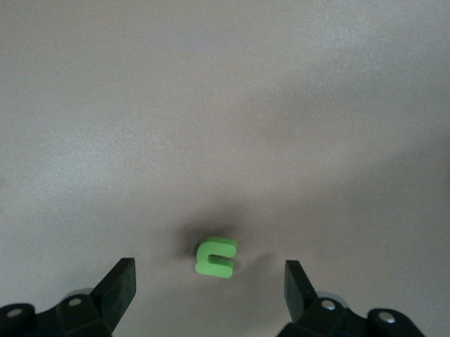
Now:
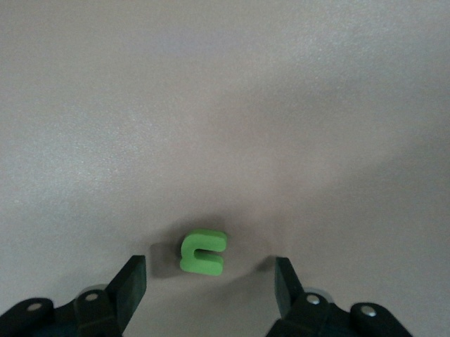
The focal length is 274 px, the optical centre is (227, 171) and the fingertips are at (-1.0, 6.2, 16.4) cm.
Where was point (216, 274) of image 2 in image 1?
[226, 277]
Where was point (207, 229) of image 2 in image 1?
[218, 235]
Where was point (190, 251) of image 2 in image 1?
[205, 256]
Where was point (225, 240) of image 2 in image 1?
[235, 247]
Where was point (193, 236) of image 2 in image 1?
[207, 243]
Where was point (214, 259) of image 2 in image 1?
[225, 263]
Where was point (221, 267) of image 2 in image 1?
[231, 270]
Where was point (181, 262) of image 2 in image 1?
[196, 266]
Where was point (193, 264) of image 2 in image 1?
[206, 267]
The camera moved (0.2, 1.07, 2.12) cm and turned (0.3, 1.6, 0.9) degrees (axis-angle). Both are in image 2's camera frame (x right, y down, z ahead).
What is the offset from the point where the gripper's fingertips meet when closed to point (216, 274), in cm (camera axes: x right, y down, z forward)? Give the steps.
In image 1: (226, 277)
Lens distortion: small
Corrected for the turn = (226, 277) rotated by (-0.3, -1.6, -0.9) degrees = (220, 279)
Shift in y = 279 - 274 = 5 px, too small to triangulate
Depth: about 14.9 cm
Right of the camera = (x - centre x) * depth / focal length = (216 - 227) * 14.9 / 274 = -0.6 cm
Down from the camera = (y - centre y) * depth / focal length = (274 - 171) * 14.9 / 274 = 5.6 cm
Offset = (right, down, depth) - fingertips = (-0.6, 5.6, 14.9) - (-1.0, 6.2, 16.4) = (0.4, -0.6, -1.5) cm
Would closing now pinch that exact spot? yes
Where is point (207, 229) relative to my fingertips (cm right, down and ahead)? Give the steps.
In image 1: (218, 235)
Lens distortion: small
Corrected for the turn = (218, 235) rotated by (-0.3, -1.6, -0.9) degrees = (211, 237)
Shift in y = 237 - 229 = 8 px, too small to triangulate
Depth: about 15.4 cm
Right of the camera = (x - centre x) * depth / focal length = (207 - 227) * 15.4 / 274 = -1.1 cm
Down from the camera = (y - centre y) * depth / focal length = (229 - 171) * 15.4 / 274 = 3.3 cm
Offset = (right, down, depth) - fingertips = (-1.1, 3.3, 15.4) - (-1.0, 6.2, 16.4) = (-0.1, -2.9, -1.0) cm
Would closing now pinch that exact spot? no
